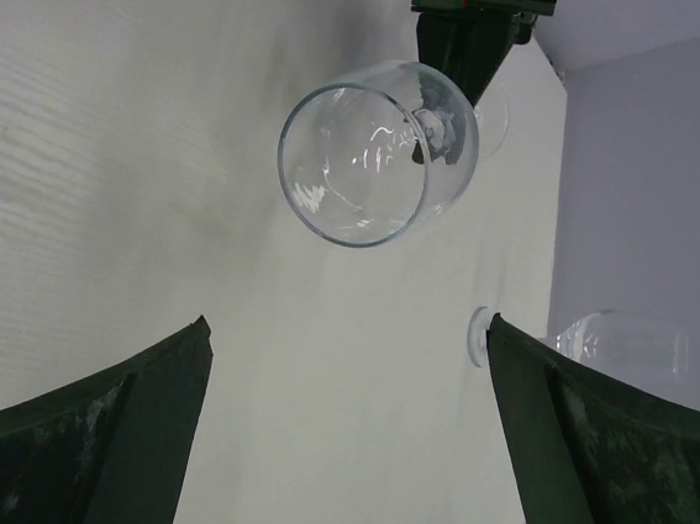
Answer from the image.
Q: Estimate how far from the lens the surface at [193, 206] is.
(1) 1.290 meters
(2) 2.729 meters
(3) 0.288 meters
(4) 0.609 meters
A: 3
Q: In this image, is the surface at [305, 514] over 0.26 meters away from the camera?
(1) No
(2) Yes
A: 2
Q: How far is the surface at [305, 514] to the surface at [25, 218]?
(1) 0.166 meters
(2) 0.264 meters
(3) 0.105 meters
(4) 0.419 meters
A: 2
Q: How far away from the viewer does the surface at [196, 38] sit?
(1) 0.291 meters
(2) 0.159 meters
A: 1
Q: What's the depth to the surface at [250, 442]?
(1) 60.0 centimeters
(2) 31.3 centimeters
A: 2
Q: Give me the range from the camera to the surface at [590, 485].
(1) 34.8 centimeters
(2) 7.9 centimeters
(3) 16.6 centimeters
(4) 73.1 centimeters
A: 2
